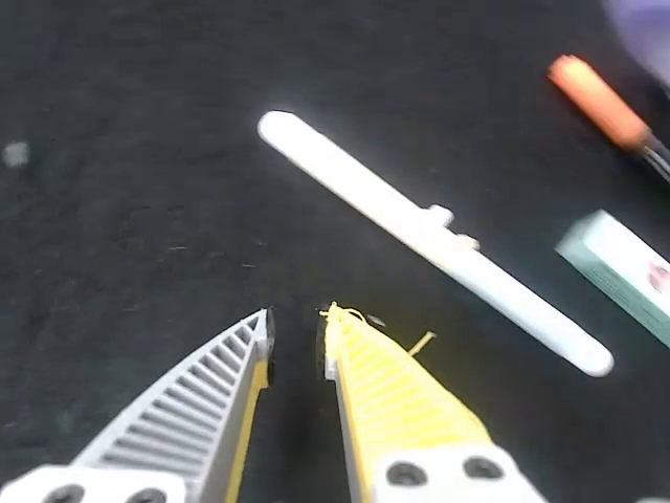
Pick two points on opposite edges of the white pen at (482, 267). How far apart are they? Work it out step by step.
Real size ≈ 14.3 cm
Endpoints: (268, 112), (612, 361)
Size in the image = √((612 - 268)² + (361 - 112)²) = 425 px
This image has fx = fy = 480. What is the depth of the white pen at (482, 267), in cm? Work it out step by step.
Distance from the camera = focal length × real size / size in the image = 480 × 14.3 / 425 = 16.2 cm
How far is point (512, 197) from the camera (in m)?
0.176
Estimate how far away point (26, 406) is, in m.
0.133
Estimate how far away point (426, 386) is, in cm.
9.7
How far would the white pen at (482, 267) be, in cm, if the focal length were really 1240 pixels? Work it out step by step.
Distance from the camera = focal length × real size / size in the image = 1240 × 14.3 / 425 = 41.7 cm
